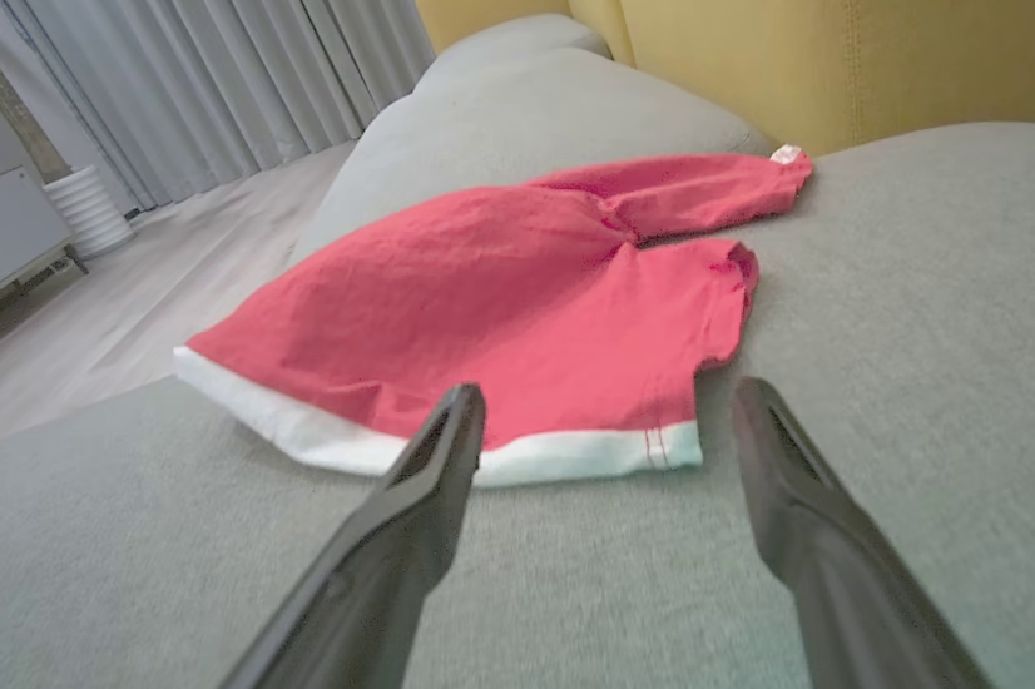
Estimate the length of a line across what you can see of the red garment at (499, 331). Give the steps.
Actual span ≈ 24.6 cm
Opposite edges: (179, 371), (749, 301)
Span in pixels = √((749 − 179)² + (371 − 301)²) = 574 px
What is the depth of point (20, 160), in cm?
269.0
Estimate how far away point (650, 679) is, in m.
0.15
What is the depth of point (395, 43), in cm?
326.5
